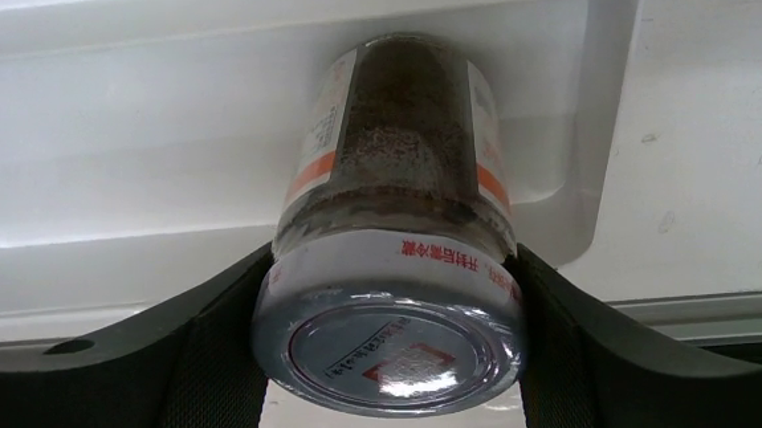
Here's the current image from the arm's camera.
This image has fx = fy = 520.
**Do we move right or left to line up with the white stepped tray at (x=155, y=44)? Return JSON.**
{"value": "left"}

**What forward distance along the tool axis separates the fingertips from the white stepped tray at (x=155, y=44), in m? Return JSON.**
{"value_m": 0.060}

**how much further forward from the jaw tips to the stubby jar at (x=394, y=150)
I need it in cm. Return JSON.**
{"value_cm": 0.7}

